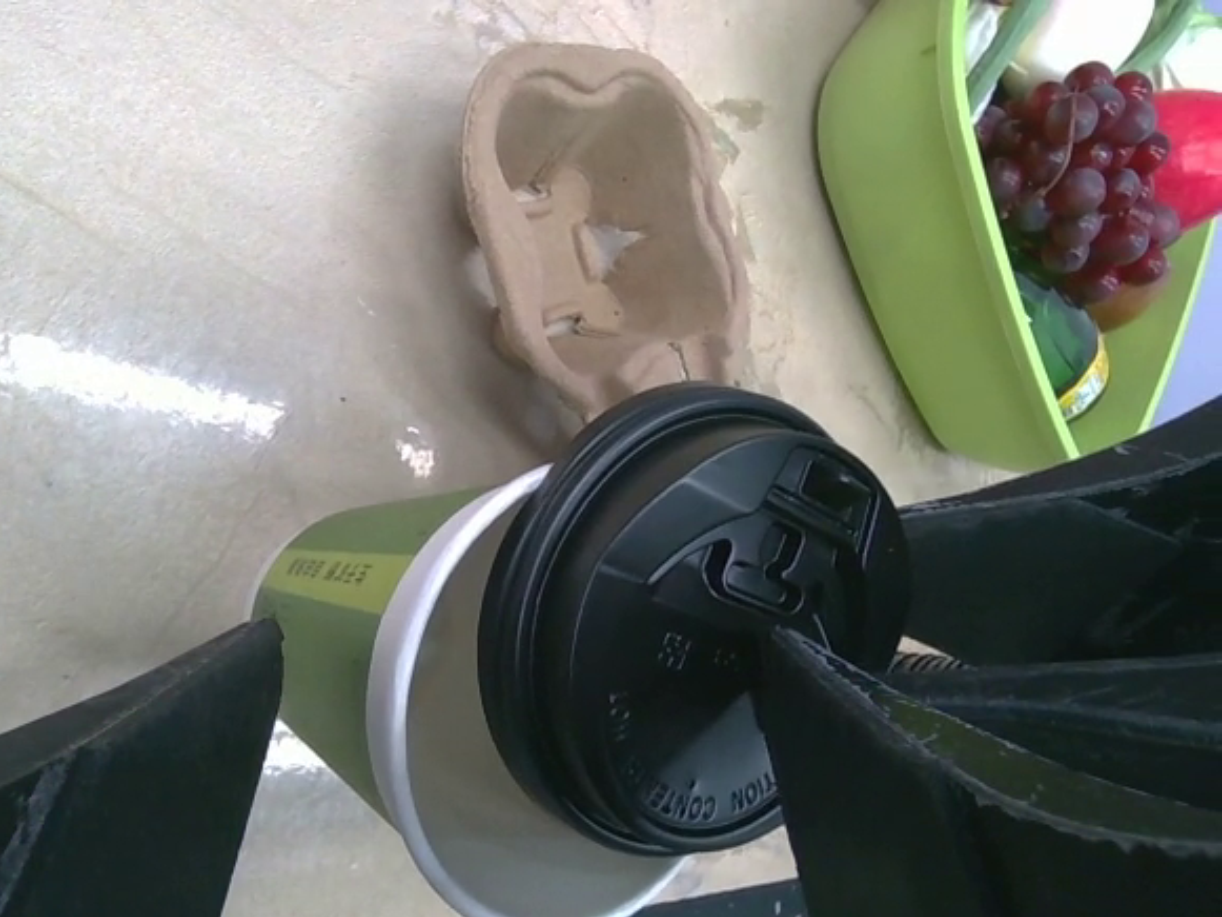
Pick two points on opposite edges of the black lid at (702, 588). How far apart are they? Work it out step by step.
Real size ≈ 7.8 cm
Opposite edges: (553, 807), (814, 426)
Size in the image = √((814 - 553)² + (807 - 426)²) = 462 px
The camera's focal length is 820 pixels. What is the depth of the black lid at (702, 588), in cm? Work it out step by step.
Distance from the camera = focal length × real size / size in the image = 820 × 7.8 / 462 = 13.8 cm
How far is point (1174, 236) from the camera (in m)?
0.405
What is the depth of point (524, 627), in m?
0.128
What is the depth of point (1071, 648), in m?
0.186
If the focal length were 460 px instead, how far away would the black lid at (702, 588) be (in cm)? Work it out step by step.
Distance from the camera = focal length × real size / size in the image = 460 × 7.8 / 462 = 7.8 cm
